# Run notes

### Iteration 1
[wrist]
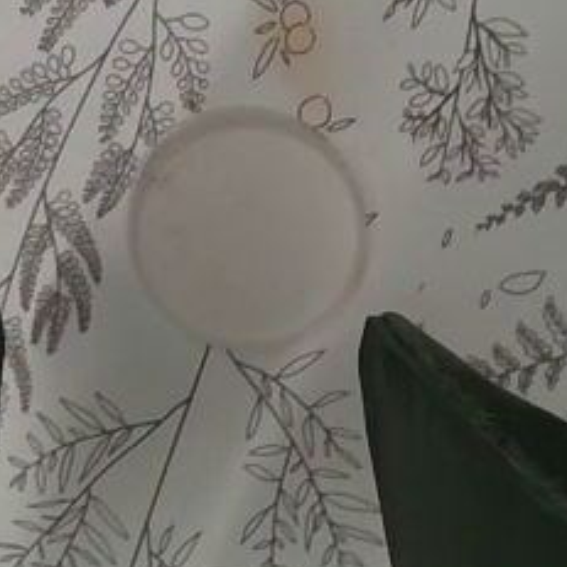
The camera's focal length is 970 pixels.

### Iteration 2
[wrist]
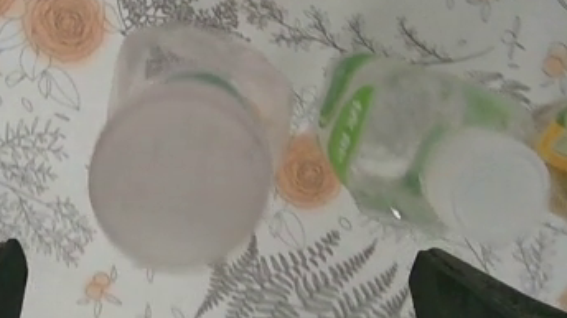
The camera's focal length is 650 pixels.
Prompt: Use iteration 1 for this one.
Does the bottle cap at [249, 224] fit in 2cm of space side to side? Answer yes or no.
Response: no

